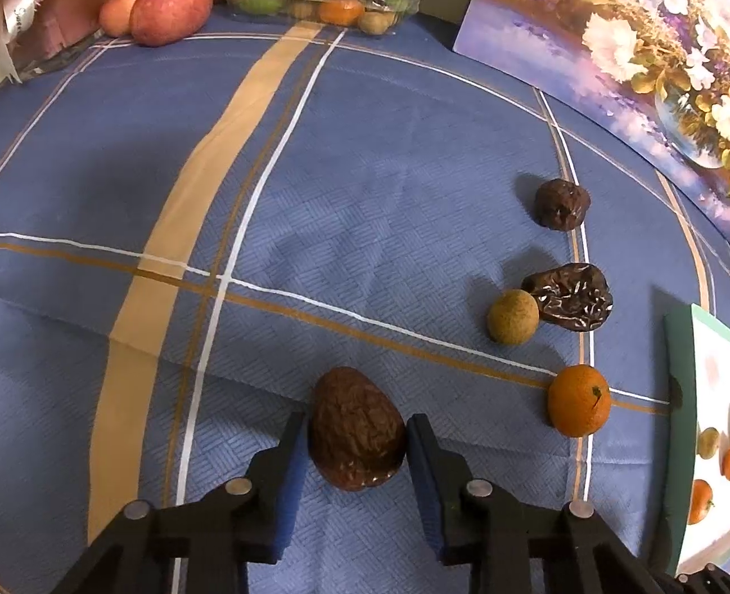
The distance from the camera to the surface at (375, 357) is 14.4 centimeters.
The 3D distance between the surface at (533, 292) and the surface at (440, 577) comes to 14.3 centimeters.
The surface at (440, 577) appears at a camera distance of 11.2 centimeters.
